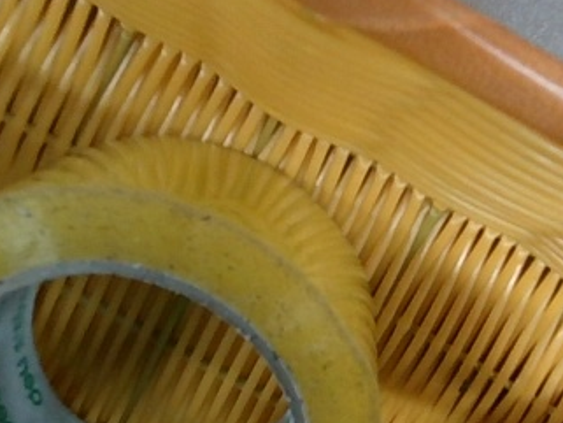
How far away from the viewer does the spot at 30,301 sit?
About 7in
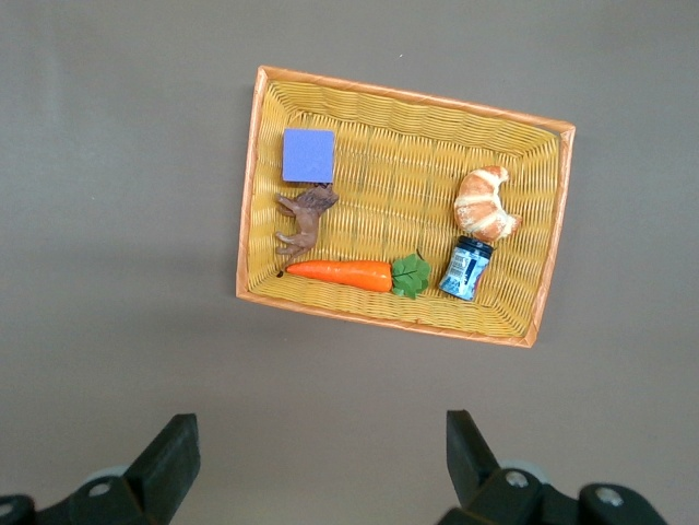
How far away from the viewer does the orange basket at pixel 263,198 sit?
About 21in
